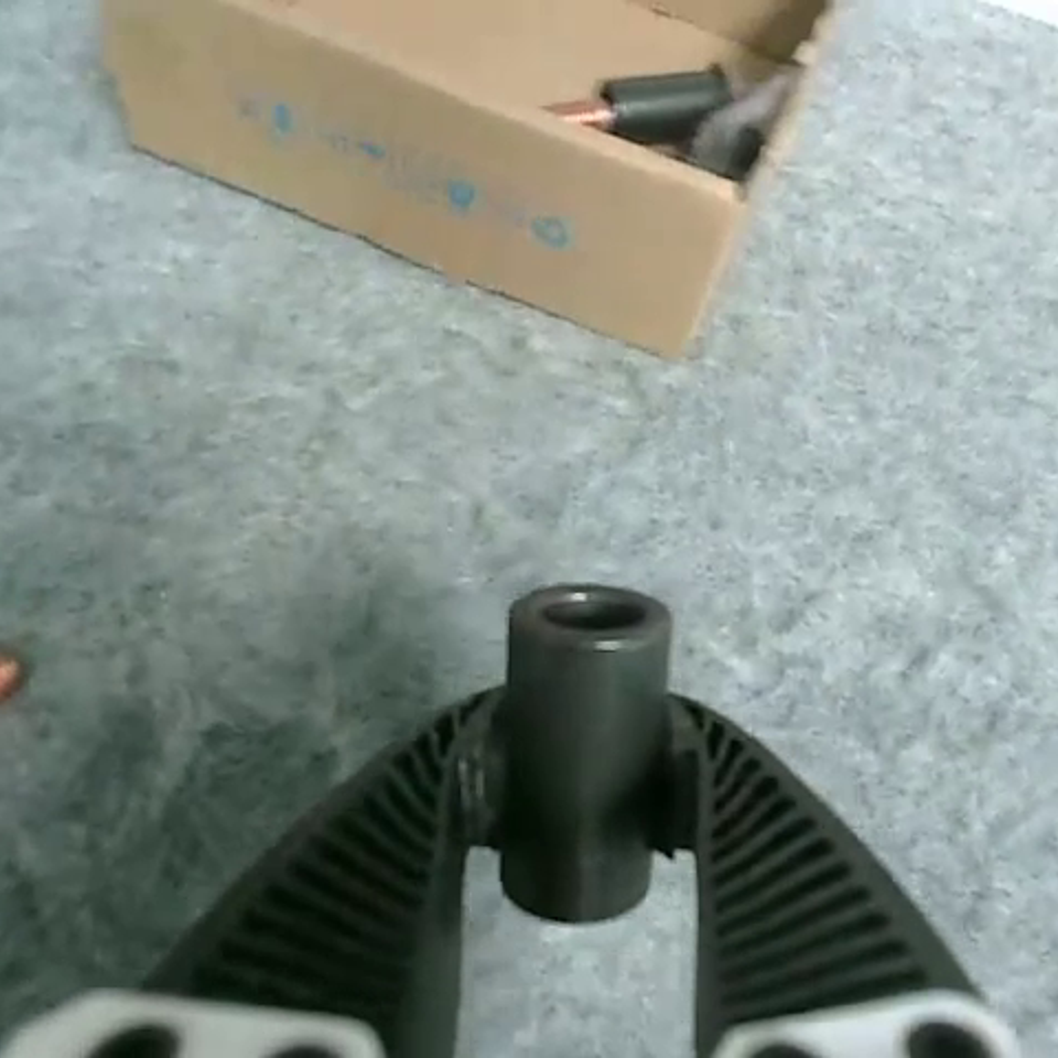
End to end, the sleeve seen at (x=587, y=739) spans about 3.9 cm.
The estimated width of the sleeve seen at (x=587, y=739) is 1.9 cm.
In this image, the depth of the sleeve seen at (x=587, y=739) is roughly 10.8 cm.
